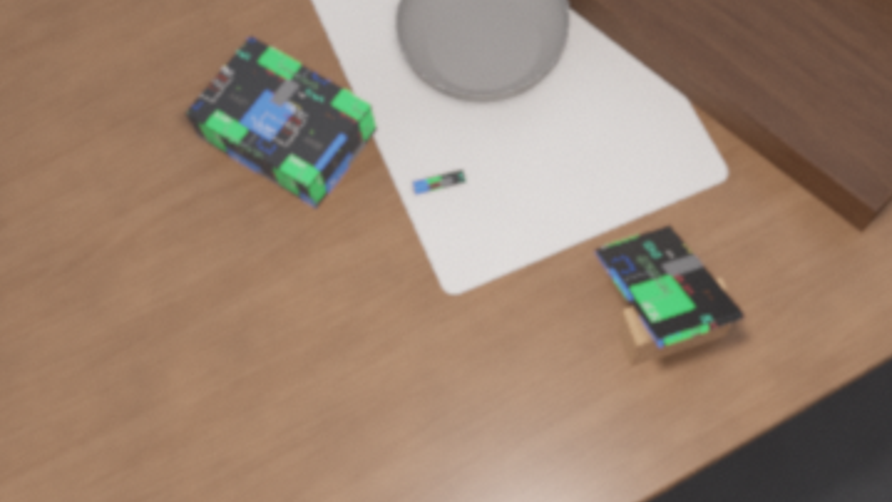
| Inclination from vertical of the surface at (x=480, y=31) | 90° |
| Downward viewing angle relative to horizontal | 68° |
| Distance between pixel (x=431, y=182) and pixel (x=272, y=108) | 16.1 cm |
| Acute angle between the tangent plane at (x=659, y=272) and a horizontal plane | 39° |
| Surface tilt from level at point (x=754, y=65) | 0° |
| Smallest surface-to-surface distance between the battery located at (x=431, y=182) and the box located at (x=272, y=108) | 6.1 cm |
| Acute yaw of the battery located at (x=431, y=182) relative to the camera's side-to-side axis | 14° |
